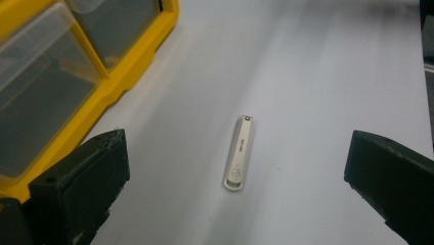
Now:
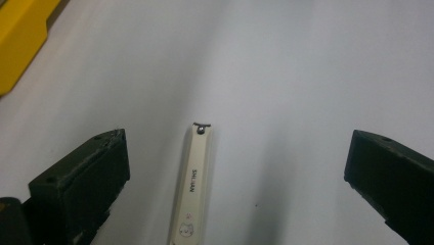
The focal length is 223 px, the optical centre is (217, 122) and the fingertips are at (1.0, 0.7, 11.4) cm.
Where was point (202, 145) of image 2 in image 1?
[248, 126]
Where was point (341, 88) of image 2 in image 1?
[342, 105]
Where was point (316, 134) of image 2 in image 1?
[323, 133]
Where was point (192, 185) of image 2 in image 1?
[241, 147]
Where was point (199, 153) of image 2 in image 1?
[246, 130]
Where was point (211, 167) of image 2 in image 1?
[251, 143]
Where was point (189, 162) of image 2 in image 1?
[240, 135]
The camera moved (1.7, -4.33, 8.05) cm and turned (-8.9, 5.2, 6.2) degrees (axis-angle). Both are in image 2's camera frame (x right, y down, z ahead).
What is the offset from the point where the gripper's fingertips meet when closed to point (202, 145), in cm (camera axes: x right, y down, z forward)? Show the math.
Match in image 1: (248, 126)
Lens distortion: small
Corrected for the turn = (248, 126) rotated by (8.9, -5.2, -6.2) degrees = (226, 89)
Parallax in y = 89 − 145 = -56 px
Pixels from centre = 89 − 122 = -33 px
Depth = (focal length × move down − pixels from centre × move ahead) / parallax = (223 × (-4.33) − (-33) × 8.05) / (-56) = (-965.59 − (-265.65)) / (-56) = -699.94 / (-56) = 12.5 cm
Right of the camera = (x − centre x) × depth / focal length = (202 − 217) × 12.5 / 223 = -0.8 cm
Down from the camera = (y − centre y) × depth / focal length = (145 − 122) × 12.5 / 223 = 1.3 cm
From the fingertips = (right, down, depth) − fingertips = (-0.8, 1.3, 12.5) − (1.0, 0.7, 11.4) = (-1.8, 0.6, 1.1) cm
Would closing now pinch that exact spot? maybe
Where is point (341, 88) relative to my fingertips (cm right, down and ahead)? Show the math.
Match in image 1: (342, 105)
Lens distortion: small
Corrected for the turn = (342, 105) rotated by (8.9, -5.2, -6.2) degrees = (315, 59)
Parallax in y = 59 − 88 = -29 px
Pixels from centre = 59 − 122 = -63 px
Depth = (focal length × move down − pixels from centre × move ahead) / parallax = (223 × (-4.33) − (-63) × 8.05) / (-29) = (-965.59 − (-507.15)) / (-29) = -458.44 / (-29) = 15.8 cm
Right of the camera = (x − centre x) × depth / focal length = (341 − 217) × 15.8 / 223 = 8.8 cm
Down from the camera = (y − centre y) × depth / focal length = (88 − 122) × 15.8 / 223 = -2.4 cm
From the fingertips = (right, down, depth) − fingertips = (8.8, -2.4, 15.8) − (1.0, 0.7, 11.4) = (7.8, -3.1, 4.4) cm
Would closing now pinch that exact spot? no
